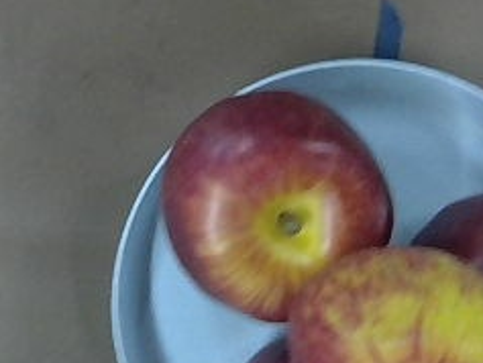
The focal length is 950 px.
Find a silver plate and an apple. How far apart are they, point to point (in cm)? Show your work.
Silver plate: at (447, 143), depth ≈ 36.1 cm
Apple: at (274, 186), depth ≈ 29.4 cm
Difference across the image ≈ 7.3 cm
Depth difference = 36.1 − 29.4 = 6.7 cm
Total distance = √(difference across the image² + depth difference²) = √(7.3² + 6.7²) = 9.9 cm
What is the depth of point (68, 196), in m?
0.37
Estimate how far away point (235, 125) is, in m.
0.30
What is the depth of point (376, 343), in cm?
25.0
